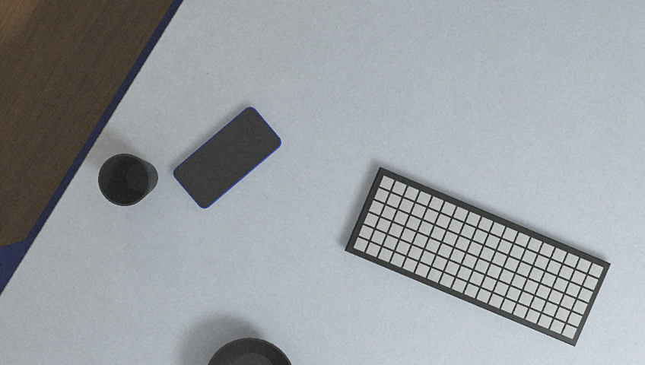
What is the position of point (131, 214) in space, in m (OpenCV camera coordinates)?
(-0.276, 0.045, 1.161)

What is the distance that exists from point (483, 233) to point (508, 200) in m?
0.063

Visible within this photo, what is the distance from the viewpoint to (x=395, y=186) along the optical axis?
1.142 m

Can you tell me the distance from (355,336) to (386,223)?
172mm

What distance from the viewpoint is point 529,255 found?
3.758 ft

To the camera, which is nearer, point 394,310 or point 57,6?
point 394,310

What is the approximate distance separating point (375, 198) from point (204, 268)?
0.267m

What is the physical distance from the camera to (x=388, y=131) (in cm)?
115.6

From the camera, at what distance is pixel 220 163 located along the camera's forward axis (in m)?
1.150

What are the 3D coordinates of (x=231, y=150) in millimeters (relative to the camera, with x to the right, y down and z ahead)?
(-130, -45, 1149)

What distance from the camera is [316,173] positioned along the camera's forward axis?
115.8 centimetres

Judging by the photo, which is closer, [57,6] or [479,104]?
[479,104]

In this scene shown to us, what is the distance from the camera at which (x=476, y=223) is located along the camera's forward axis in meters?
1.144

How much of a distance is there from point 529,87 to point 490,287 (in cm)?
29.2

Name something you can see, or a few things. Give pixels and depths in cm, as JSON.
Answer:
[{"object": "phone", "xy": [227, 157], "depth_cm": 115.0}, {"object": "keyboard", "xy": [477, 256], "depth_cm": 114.9}]

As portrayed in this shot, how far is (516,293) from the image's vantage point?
1.148 m

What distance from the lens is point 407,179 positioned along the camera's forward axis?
1145 millimetres
